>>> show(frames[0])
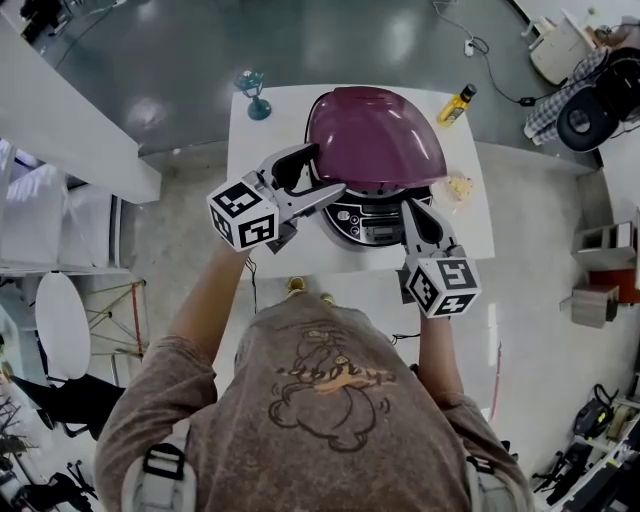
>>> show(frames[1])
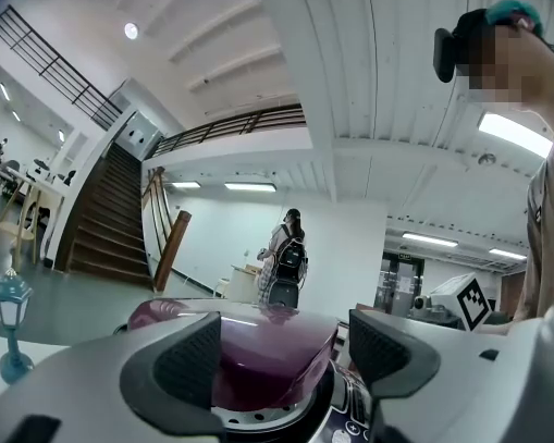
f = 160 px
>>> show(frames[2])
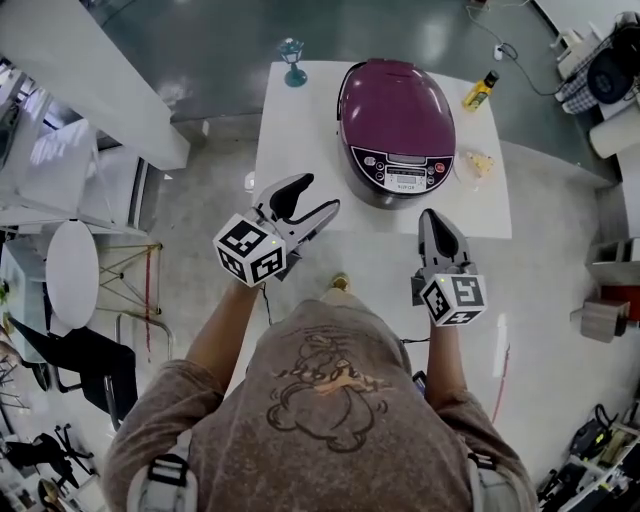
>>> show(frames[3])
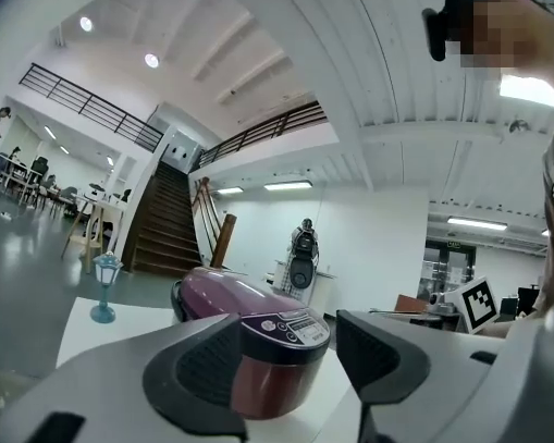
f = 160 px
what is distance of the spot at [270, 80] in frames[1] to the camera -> 4.37 m.
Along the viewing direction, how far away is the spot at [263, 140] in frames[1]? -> 2.33 m.
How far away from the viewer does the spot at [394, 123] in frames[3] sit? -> 1.50 m.
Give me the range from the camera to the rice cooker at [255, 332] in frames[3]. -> 0.19 m.
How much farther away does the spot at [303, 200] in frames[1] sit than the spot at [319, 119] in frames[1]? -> 1.71 m.
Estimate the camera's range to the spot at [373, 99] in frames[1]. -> 1.26 m.
